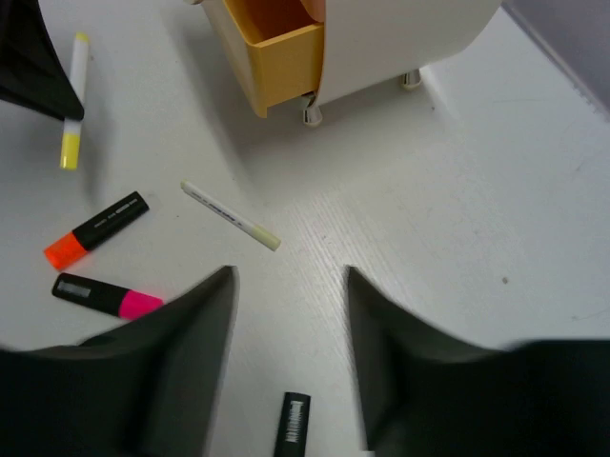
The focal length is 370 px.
Q1. Of the point at <108, 248> and the point at <211, 401>, which sits deeper in the scene?
A1. the point at <108, 248>

Q2. Of the point at <245, 80> and the point at <287, 136>, which sits deeper in the scene?
A2. the point at <287, 136>

Q3. For this image, determine the depth of the point at <267, 164>.
A3. 40.7 cm

Q4. Judging from the image, how far is the point at <108, 248> from the point at <245, 80>?
A4. 22.1 cm

Q5. Less than 30 cm from the camera: is that where the point at <474, 130> is?
A5. nope

Q6. The point at <138, 18> is how far from the camera?
A6. 46.3 cm

